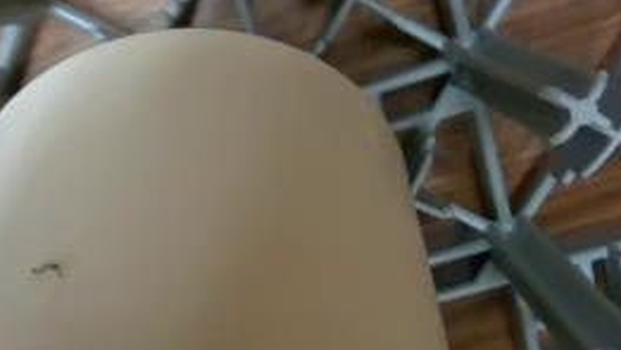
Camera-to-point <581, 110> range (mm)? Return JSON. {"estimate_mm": 137}
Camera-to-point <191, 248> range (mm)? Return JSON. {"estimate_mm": 77}
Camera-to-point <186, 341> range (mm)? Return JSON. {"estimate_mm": 71}
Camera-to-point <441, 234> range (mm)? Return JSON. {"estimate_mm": 229}
